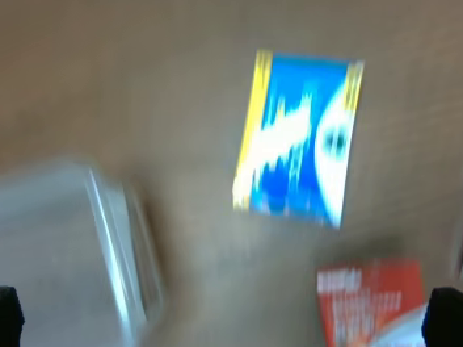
The fingertips would draw level with the blue box seen at (299, 137) after a forward move of 22 cm.
To center on the blue box seen at (299, 137), the arm must translate right.
